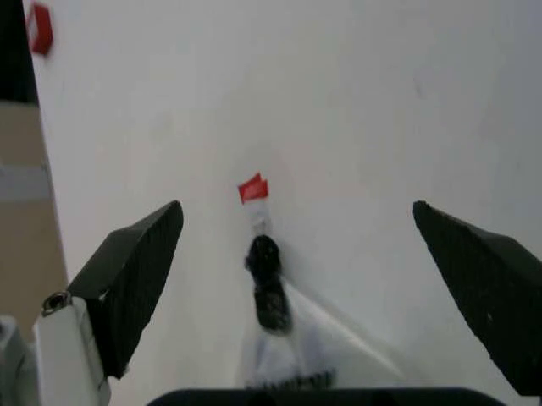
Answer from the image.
Depth to point (335, 310), please. Give it in mm. -> It's roughly 381 mm from the lens.
Compare the depth of point (463, 211) and point (274, 294). Which is farther? -> Point (274, 294) is deeper.
In three-dimensional space, how far apart are point (286, 68) and point (266, 50) (mm)? -> Roughly 46 mm in a straight line.
which of point (286, 68) and point (218, 145) does the camera see from farther away -> Farther: point (218, 145)
